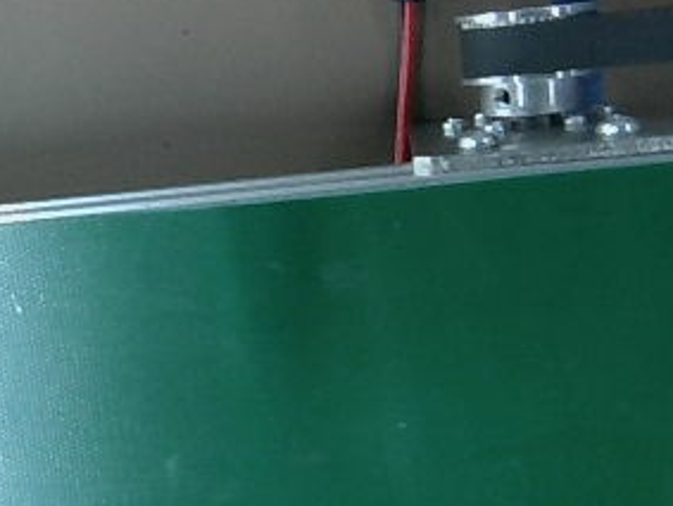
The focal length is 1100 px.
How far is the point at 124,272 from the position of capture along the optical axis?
0.208m

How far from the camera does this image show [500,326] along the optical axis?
208 millimetres

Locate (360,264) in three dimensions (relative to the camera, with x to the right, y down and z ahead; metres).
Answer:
(0.004, 0.002, 0.206)

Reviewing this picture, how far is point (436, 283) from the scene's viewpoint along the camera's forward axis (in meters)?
0.207

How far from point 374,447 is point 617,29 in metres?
0.092

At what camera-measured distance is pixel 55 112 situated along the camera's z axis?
0.269 meters

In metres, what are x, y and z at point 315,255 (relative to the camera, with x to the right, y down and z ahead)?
(-0.004, 0.000, 0.206)

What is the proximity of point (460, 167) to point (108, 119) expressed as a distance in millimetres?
105

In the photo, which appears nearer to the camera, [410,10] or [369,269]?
[369,269]

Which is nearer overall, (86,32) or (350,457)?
(350,457)

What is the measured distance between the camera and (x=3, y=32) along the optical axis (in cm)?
26.5

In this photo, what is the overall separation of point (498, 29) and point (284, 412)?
86mm

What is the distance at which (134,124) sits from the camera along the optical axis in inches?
10.58

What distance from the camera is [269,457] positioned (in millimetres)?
215

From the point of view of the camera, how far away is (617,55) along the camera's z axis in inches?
8.60

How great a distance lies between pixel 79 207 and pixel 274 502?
0.225 feet

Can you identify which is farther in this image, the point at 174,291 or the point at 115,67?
the point at 115,67

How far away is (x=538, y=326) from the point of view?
20.8cm

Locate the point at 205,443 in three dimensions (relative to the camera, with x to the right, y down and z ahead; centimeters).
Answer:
(-2.5, 3.7, 21.5)
